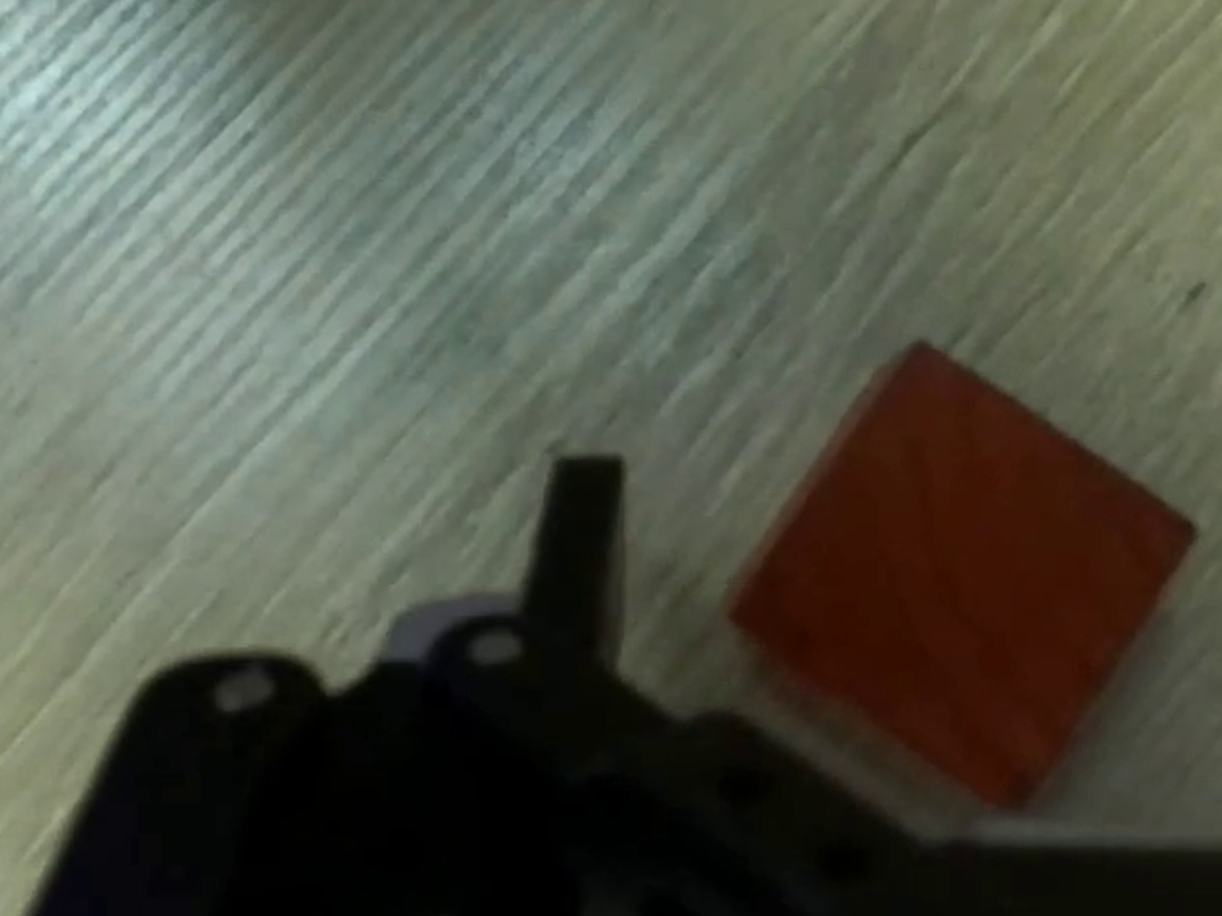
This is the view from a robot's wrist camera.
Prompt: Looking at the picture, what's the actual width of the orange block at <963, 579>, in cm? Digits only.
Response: 4.4

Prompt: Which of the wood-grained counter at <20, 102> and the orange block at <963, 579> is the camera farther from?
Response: wood-grained counter

